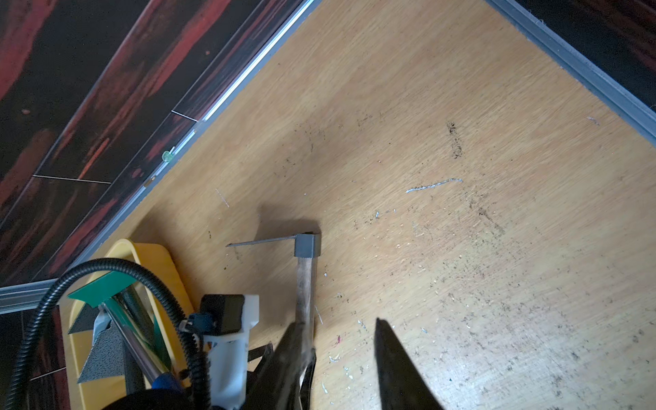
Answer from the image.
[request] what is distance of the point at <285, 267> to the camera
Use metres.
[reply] 0.352 m
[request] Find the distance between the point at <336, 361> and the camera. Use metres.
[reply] 0.304 m
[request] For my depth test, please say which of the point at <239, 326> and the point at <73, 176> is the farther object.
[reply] the point at <73, 176>
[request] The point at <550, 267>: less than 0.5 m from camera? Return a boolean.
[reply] true
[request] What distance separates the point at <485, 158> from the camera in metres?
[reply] 0.266 m
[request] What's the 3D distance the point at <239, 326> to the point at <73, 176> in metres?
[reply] 0.506 m
